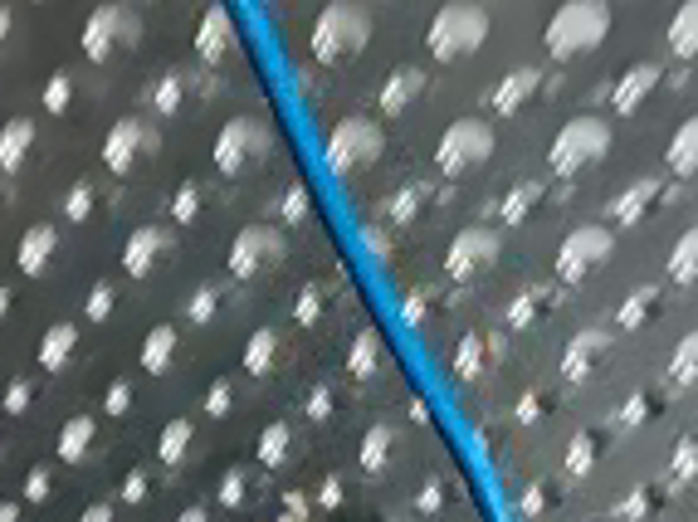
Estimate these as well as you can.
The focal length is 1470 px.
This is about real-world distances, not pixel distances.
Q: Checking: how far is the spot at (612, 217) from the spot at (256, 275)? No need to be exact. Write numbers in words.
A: Seven centimetres.
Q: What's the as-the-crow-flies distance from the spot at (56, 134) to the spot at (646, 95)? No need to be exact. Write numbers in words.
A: Ten centimetres.
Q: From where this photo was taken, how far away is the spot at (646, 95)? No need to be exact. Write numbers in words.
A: Twenty-five centimetres.
